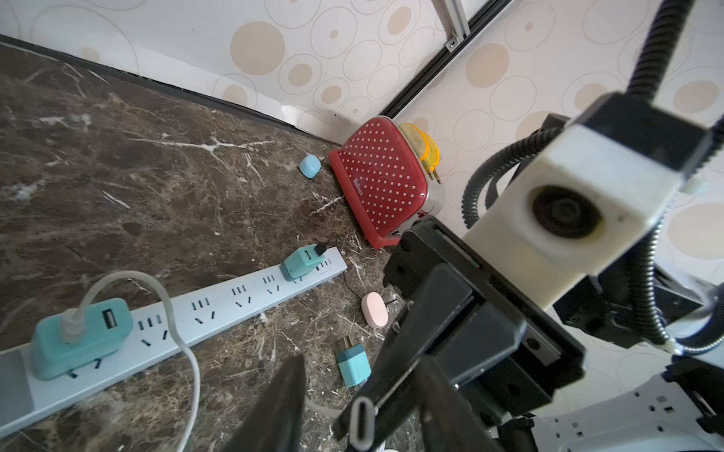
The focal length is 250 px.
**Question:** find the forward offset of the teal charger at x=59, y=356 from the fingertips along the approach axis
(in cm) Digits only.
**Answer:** 3.4

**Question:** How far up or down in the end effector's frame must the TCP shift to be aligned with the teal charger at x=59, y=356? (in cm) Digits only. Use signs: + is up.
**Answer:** -3.9

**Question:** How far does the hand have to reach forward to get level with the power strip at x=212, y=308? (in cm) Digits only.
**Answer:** 13.3

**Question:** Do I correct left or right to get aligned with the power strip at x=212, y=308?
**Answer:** left

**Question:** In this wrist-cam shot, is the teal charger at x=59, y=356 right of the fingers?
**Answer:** No.

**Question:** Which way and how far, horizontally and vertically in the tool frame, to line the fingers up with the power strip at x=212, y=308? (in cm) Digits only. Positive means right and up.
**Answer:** -14.9, -9.9

